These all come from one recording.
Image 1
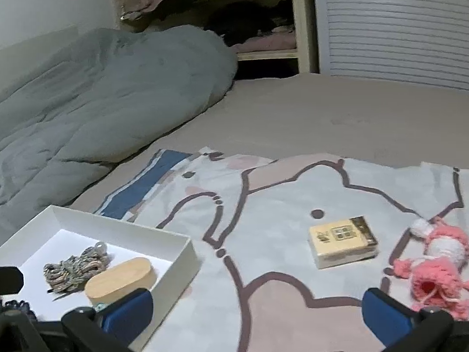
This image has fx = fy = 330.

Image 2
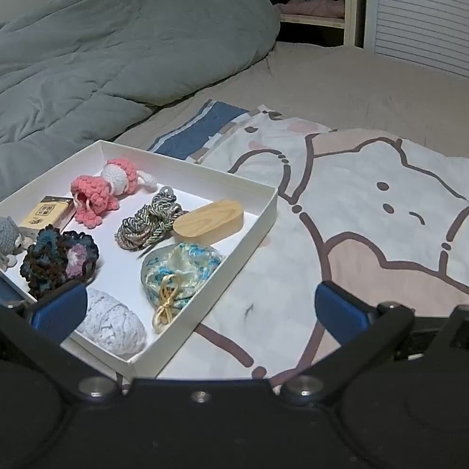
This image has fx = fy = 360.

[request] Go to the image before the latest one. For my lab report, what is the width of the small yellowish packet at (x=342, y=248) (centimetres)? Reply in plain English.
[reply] The small yellowish packet at (x=342, y=248) has a width of 7.5 cm.
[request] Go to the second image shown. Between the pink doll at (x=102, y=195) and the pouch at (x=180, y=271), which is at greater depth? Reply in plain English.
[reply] Of the pink doll at (x=102, y=195) and the pouch at (x=180, y=271), the camera is farther from the pink doll.
